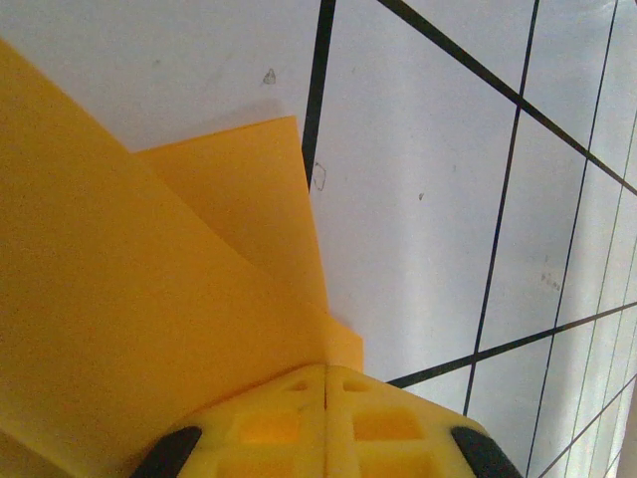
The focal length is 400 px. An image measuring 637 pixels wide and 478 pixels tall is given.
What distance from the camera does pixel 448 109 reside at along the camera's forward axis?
4.55 inches

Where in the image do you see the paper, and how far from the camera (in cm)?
[149, 300], 6.2 cm

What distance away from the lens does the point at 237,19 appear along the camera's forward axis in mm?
68

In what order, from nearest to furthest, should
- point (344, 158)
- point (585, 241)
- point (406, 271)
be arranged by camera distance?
point (344, 158), point (406, 271), point (585, 241)

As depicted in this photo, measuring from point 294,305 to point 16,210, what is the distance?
5.1 cm

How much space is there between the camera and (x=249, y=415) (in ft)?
0.229

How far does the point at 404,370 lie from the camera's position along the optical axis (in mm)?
121

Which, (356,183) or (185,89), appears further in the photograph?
(356,183)

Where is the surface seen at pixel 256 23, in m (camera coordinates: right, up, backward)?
(-0.011, 0.039, -0.070)

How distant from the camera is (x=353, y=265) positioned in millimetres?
98

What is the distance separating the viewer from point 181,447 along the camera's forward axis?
0.058 metres

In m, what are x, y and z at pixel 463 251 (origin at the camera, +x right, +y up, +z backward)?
(0.050, -0.003, -0.135)

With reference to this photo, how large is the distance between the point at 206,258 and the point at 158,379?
0.021 metres

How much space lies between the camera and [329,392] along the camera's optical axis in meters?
0.076

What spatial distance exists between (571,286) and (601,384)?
183 mm

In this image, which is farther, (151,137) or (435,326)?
(435,326)

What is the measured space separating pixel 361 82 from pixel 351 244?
38 millimetres

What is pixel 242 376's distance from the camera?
76 mm
